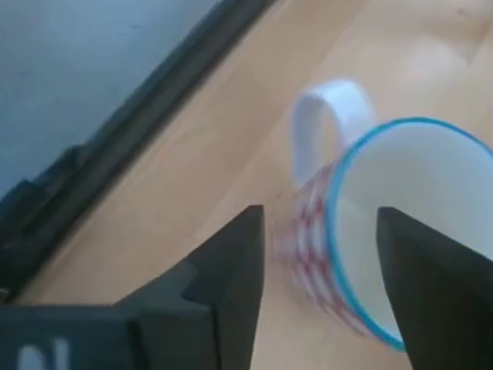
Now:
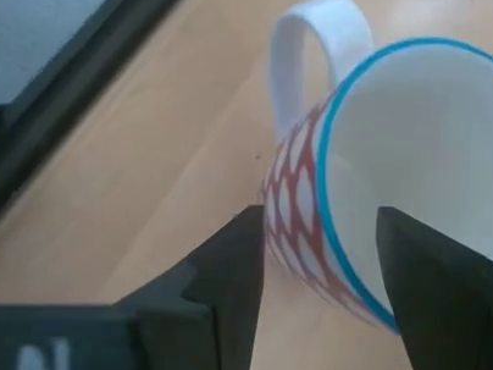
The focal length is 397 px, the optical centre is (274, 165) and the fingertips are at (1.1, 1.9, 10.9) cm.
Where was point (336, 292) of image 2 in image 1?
[341, 307]
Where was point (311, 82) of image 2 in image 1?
[324, 147]
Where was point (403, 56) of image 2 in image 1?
[396, 131]
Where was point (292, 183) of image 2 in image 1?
[309, 223]
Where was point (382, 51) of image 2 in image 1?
[379, 128]
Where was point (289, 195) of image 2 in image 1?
[305, 231]
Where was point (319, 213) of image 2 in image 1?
[328, 246]
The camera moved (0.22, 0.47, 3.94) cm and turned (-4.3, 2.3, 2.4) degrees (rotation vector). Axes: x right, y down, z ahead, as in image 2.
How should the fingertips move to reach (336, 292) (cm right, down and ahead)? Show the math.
In image 1: (341, 307)
Lens distortion: small
Without the rotation = (341, 307) rotated by (4.3, -2.3, -2.4) degrees = (328, 271)
Shift in y = 271 − 292 = -21 px
Pixels from centre = 271 − 165 = 106 px
Depth = (focal length × move down − pixels from centre × move ahead) / shift = (397 × 0.47 − 106 × 3.94) / (-21) = (186.59 − 417.64) / (-21) = -231.05 / (-21) = 11.0 cm
Right of the camera = (x − centre x) × depth / focal length = (336 − 274) × 11.0 / 397 = 1.7 cm
Down from the camera = (y − centre y) × depth / focal length = (292 − 165) × 11.0 / 397 = 3.5 cm
From the fingertips = (right, down, depth) − fingertips = (1.7, 3.5, 11.0) − (1.1, 1.9, 10.9) = (0.6, 1.6, 0.1) cm
Is that point where the fingertips would close? maybe
